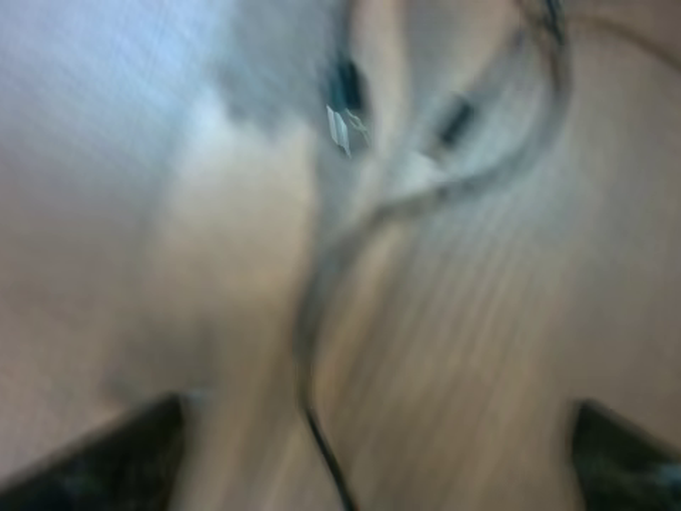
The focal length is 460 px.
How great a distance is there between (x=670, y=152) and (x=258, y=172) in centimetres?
16.0

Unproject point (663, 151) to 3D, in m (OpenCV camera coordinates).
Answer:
(0.126, -0.041, 0.168)

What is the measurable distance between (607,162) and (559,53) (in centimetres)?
4.6

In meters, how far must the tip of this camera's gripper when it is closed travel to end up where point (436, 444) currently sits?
0.10

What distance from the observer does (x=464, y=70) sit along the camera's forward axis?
0.17 metres

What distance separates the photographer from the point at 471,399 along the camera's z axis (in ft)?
0.57

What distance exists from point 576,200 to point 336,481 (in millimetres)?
144

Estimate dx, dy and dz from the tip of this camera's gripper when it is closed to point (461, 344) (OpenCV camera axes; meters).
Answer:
(0.039, 0.000, 0.080)

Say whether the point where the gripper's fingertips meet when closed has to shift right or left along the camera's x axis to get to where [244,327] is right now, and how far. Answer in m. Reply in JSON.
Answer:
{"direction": "left", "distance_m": 0.045}

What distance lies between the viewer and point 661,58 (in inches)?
6.59

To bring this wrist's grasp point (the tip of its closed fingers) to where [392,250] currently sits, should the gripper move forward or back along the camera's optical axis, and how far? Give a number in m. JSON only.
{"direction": "forward", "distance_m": 0.082}

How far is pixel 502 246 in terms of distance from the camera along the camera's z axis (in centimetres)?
17.3

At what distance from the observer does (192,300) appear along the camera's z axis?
7.21 inches

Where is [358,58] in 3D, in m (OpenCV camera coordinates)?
(0.007, -0.076, 0.177)

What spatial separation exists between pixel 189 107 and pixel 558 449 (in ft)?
0.64

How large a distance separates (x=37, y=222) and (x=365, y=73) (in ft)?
0.46

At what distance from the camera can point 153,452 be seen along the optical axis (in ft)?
0.28

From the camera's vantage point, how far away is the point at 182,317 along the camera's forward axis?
0.18 meters

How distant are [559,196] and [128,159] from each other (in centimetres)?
16.7

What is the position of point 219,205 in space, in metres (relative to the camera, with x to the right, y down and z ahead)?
(-0.046, -0.019, 0.182)

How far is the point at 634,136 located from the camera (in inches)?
6.64

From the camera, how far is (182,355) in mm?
184
